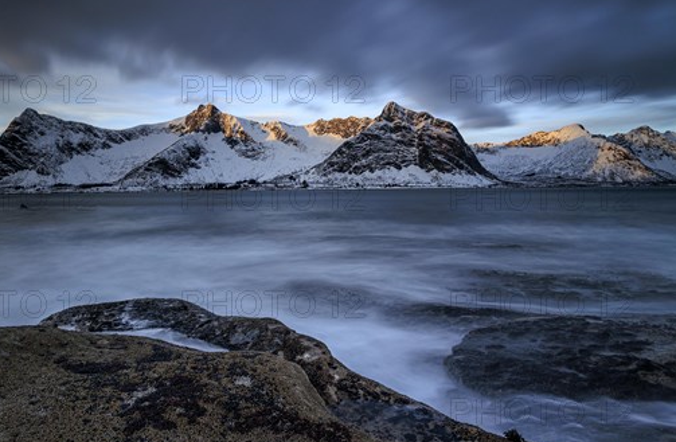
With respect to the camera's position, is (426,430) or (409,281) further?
(409,281)

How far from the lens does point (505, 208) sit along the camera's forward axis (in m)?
57.8

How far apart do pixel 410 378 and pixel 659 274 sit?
11333 mm

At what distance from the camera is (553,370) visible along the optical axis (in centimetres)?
583

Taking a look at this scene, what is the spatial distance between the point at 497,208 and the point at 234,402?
58.9m

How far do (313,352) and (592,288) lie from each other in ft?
31.9

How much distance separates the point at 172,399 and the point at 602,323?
24.9 ft

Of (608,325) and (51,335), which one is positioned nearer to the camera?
(51,335)

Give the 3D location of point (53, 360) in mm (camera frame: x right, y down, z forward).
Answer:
(-2225, 1092, 3294)

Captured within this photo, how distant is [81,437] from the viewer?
228 centimetres

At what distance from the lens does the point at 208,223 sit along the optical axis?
111 ft

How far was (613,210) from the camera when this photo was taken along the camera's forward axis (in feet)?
179

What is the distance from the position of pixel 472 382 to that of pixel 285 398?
11.2 ft

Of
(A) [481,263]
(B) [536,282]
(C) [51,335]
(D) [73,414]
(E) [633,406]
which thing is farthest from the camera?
(A) [481,263]

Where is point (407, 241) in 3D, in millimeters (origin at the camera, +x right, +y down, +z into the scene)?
(3568, 1062, 22963)

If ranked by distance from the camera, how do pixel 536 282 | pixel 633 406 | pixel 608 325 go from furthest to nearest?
pixel 536 282, pixel 608 325, pixel 633 406

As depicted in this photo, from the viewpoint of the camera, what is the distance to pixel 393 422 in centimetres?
325

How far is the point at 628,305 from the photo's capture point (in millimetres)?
9577

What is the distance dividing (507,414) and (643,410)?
1585mm

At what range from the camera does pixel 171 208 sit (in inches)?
2420

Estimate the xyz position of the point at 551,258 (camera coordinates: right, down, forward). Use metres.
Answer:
(7.81, 1.40, 16.63)

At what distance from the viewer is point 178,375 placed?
3.12 meters

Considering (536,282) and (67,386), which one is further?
(536,282)
